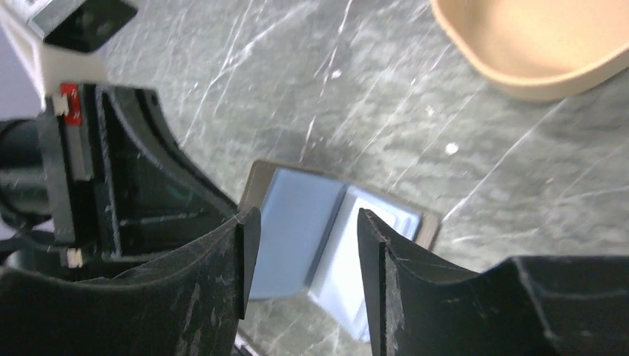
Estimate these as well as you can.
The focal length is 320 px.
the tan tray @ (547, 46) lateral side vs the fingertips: right
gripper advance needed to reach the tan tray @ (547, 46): 8.6cm
